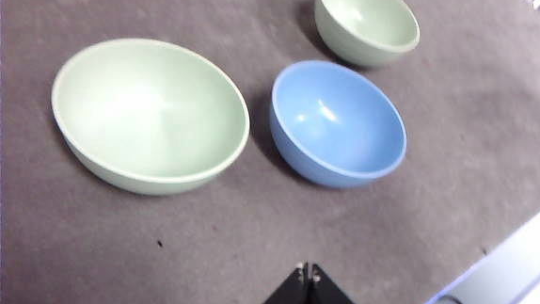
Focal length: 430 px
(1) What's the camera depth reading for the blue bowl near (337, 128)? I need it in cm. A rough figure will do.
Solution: 45
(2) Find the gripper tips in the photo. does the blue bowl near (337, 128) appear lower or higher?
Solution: higher
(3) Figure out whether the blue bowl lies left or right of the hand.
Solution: right
